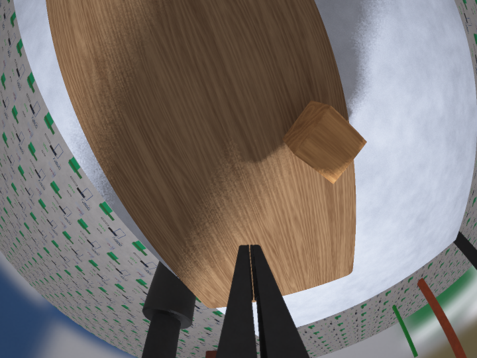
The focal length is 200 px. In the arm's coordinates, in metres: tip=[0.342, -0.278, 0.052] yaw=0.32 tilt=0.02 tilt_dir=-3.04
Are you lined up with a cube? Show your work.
Cube: at (324, 140)
Going straight down, the gripper lands at: (245, 187)
Error right in the image ≈ 0.047 m
Error up in the image ≈ 0.056 m
Image right, in the arm's axes = (cos(yaw), sin(yaw)) = (cos(0.32), sin(0.32)) = (0.949, 0.315)
Image up, in the arm's axes = (-sin(yaw), cos(yaw)) = (-0.315, 0.949)
Move = error right × image right + error up × image up = 0.047 × (0.949, 0.315) + 0.056 × (-0.315, 0.949) = (0.027, 0.068) m
Target = tip + move = (0.342, -0.278) + (0.027, 0.068) = (0.369, -0.210) m
Length of the move = √(0.027² + 0.068²) = 0.073 m
Lined up (within 0.02 m)? 0.073 ≥ 0.02, so no
